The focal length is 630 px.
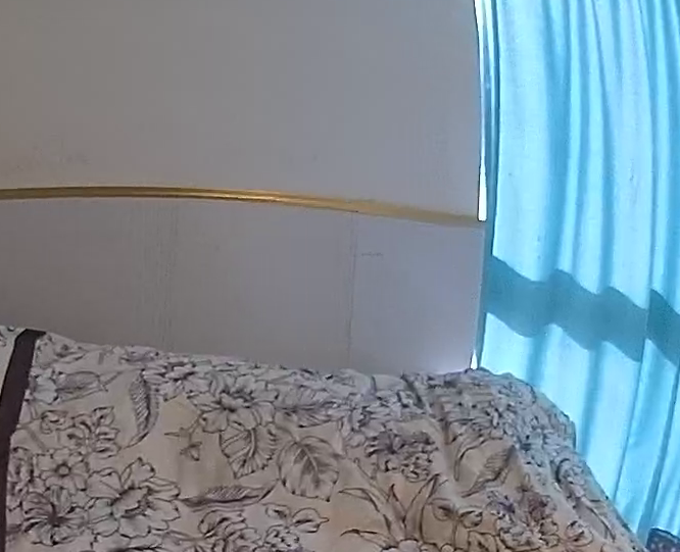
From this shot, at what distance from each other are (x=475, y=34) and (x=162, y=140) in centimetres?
82.1

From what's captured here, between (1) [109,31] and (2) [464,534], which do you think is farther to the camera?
(1) [109,31]

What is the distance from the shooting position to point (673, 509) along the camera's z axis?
1960 mm

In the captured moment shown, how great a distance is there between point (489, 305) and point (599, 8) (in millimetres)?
1004

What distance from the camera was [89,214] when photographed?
1265 millimetres

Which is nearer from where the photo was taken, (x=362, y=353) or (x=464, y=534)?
(x=464, y=534)

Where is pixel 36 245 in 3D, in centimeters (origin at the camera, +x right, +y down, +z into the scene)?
(-62.9, -8.7, 123.1)

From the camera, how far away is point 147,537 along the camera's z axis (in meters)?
0.733

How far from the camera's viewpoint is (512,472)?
87.3 centimetres

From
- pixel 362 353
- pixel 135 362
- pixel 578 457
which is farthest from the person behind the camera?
pixel 362 353

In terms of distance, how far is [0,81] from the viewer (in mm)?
1215

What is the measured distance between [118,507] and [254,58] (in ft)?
3.314

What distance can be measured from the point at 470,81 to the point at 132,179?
0.843 meters

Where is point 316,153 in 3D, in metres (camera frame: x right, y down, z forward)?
(-0.043, -0.275, 1.407)

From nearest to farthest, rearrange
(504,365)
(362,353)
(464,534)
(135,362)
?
(464,534)
(135,362)
(362,353)
(504,365)

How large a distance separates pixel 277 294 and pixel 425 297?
1.162 ft

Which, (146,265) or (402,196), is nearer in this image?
(146,265)

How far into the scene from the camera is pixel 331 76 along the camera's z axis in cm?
141.0

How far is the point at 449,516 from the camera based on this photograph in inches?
31.74

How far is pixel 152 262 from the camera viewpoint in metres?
1.304

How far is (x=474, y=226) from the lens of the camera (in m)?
1.517

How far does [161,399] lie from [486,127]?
1.101 meters

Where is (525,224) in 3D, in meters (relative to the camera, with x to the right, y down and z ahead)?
(0.498, -0.156, 1.644)
